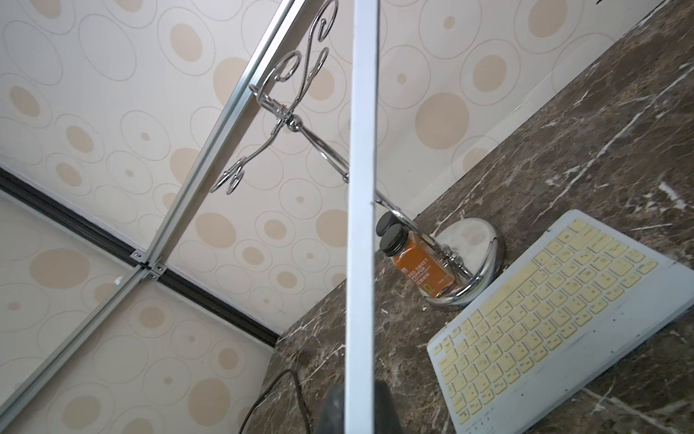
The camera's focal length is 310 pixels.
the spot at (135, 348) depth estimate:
747 millimetres
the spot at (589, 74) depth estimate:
480 millimetres
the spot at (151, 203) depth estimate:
782 millimetres
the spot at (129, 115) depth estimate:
669 millimetres
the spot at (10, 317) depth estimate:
640 millimetres
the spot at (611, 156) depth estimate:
359 millimetres
